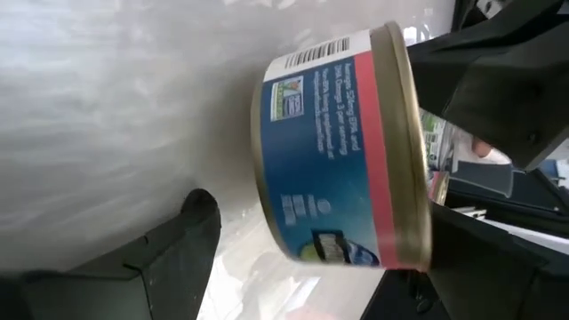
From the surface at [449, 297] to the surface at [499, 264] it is 24 millimeters.
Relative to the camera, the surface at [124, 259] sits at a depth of 62 millimeters.
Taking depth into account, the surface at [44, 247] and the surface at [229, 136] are 64 millimeters apart.
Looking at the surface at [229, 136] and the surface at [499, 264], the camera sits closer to the surface at [499, 264].
